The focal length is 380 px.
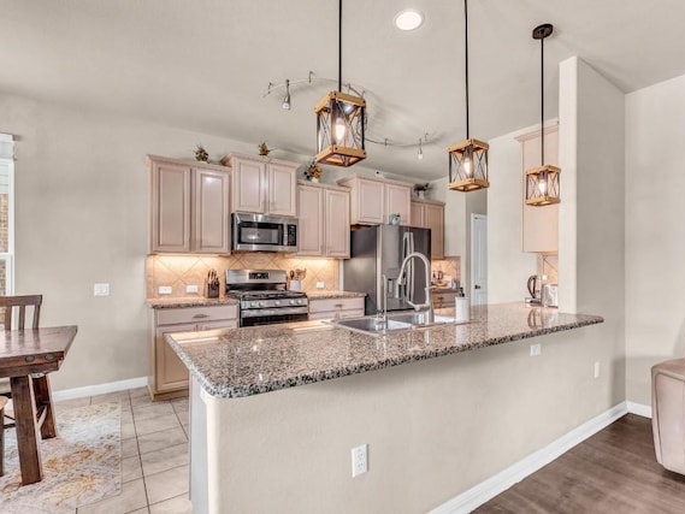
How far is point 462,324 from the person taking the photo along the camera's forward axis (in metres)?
2.20

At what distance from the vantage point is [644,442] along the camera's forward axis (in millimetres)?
2597

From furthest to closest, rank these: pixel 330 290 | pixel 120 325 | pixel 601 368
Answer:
pixel 330 290, pixel 120 325, pixel 601 368

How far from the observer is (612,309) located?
3026 mm

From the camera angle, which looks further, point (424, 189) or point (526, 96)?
point (424, 189)

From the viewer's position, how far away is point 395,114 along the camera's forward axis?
143 inches

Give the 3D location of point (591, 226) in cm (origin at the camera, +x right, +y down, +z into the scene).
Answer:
(188, -23, 283)

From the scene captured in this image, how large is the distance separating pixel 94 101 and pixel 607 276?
4.62 m

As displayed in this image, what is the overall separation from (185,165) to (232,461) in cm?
316

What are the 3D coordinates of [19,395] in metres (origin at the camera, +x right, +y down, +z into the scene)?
(-1.85, 0.79, 2.17)

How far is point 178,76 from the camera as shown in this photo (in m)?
2.93

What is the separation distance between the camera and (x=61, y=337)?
93.4 inches

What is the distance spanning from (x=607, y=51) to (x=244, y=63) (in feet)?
8.32

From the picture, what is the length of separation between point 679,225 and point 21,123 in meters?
5.58

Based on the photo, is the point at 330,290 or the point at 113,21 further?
the point at 330,290

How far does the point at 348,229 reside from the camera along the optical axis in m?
4.84

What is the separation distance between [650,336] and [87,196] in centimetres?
515

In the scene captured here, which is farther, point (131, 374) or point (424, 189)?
point (424, 189)

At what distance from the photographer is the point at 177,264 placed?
404 cm

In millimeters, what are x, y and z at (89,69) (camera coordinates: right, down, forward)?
(-1897, -1409, 2843)

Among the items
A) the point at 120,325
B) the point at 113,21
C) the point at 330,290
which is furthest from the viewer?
the point at 330,290

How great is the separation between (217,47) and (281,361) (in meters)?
2.22

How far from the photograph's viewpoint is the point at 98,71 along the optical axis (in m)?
2.88
